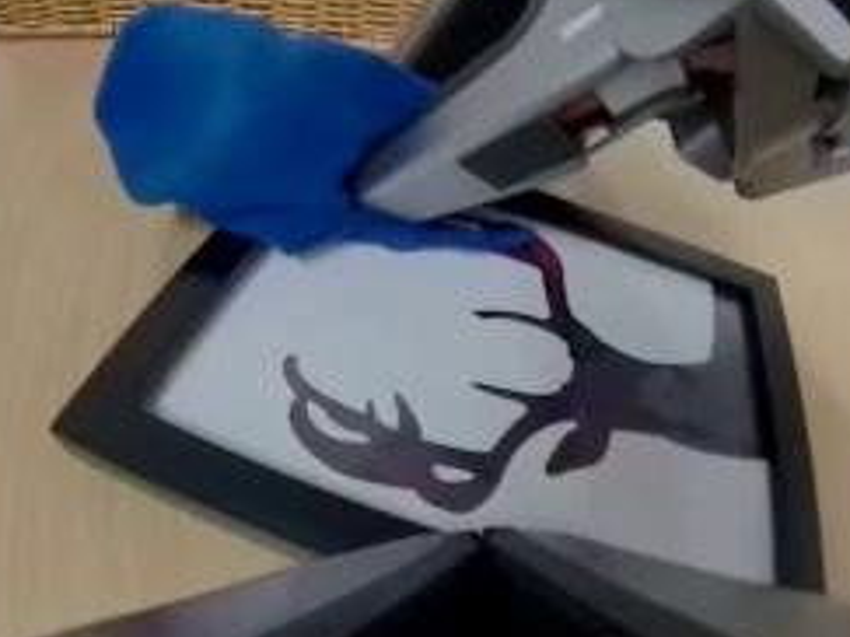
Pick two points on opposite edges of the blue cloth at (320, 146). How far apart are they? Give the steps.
True span ≈ 6.6 cm
Edge pixels: (290, 254), (350, 45)
Apparent span = sqrt((350 - 290)^2 + (254 - 45)^2) = 217 px
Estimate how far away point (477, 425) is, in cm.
14.0
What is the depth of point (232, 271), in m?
0.157
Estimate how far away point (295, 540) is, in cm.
10.9
